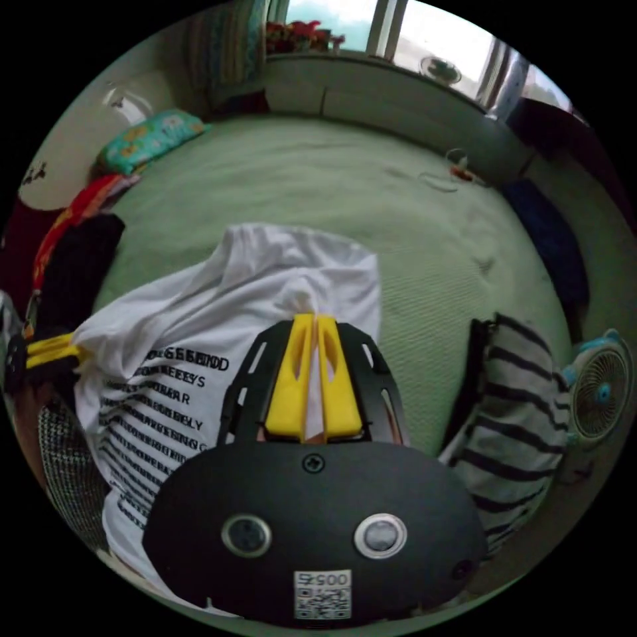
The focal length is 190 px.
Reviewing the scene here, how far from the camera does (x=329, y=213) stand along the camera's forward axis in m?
0.288

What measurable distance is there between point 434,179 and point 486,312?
51.2cm

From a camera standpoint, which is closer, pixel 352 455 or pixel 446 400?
pixel 352 455

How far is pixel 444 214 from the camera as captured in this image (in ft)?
1.136

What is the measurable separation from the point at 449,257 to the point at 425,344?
0.640 ft

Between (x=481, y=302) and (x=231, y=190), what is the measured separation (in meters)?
0.529

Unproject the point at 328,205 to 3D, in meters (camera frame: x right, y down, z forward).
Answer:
(0.015, -0.213, 0.298)

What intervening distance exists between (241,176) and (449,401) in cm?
57.4

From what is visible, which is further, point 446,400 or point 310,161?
point 310,161

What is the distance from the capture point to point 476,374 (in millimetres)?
171

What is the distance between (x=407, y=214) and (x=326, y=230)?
0.191 m

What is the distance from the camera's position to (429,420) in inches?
7.05

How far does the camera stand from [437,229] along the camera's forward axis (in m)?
0.313

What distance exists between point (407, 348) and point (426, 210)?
346mm

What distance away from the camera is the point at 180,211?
27.4cm

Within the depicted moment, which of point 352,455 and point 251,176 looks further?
point 251,176

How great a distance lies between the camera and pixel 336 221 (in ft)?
0.921

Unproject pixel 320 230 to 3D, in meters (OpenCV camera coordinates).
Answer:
(-0.001, -0.144, 0.269)

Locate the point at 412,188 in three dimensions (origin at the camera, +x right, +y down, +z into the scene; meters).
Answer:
(0.242, -0.352, 0.377)

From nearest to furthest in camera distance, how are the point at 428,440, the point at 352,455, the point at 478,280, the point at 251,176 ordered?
the point at 352,455 < the point at 428,440 < the point at 478,280 < the point at 251,176

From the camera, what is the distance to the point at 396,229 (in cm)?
29.1

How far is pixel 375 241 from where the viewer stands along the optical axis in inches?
10.77

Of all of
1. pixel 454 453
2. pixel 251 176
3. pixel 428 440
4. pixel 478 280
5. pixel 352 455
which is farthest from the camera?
pixel 251 176
